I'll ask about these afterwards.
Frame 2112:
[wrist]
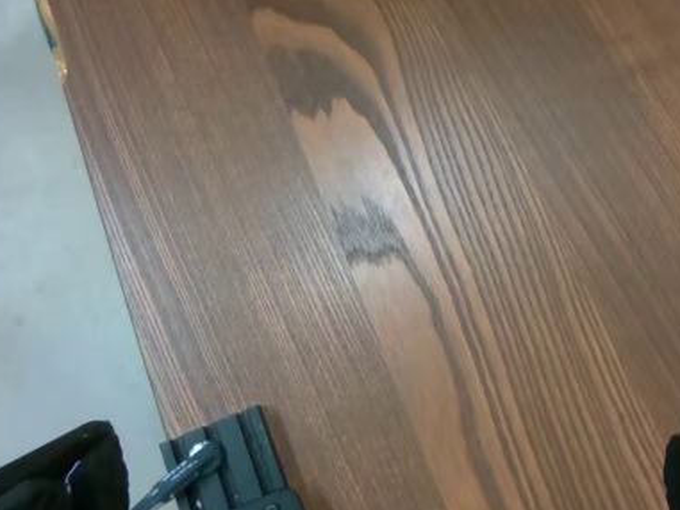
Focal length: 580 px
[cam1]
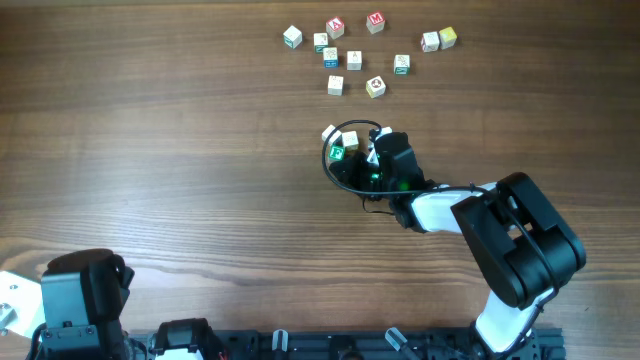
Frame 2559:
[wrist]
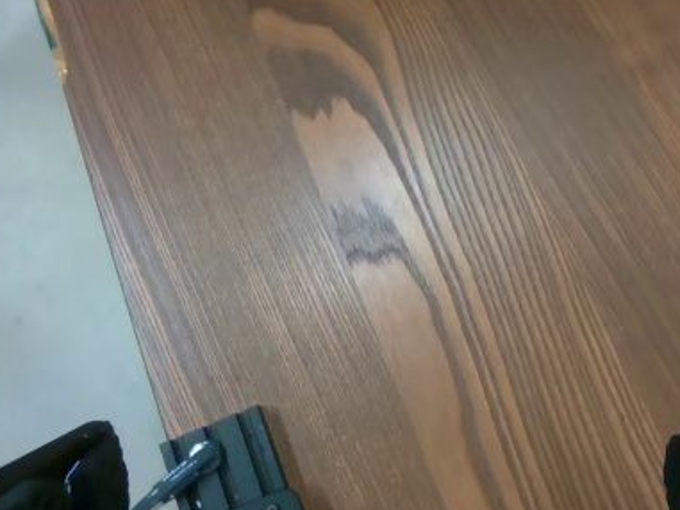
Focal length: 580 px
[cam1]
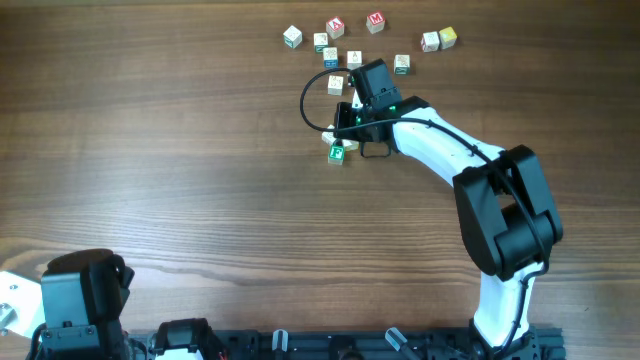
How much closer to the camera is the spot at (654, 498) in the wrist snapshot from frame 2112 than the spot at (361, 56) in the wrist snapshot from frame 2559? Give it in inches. 3.9
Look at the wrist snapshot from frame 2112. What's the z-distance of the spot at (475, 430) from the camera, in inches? 14.5
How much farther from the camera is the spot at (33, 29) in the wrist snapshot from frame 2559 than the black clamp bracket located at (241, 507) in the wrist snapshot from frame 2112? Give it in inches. 6.1
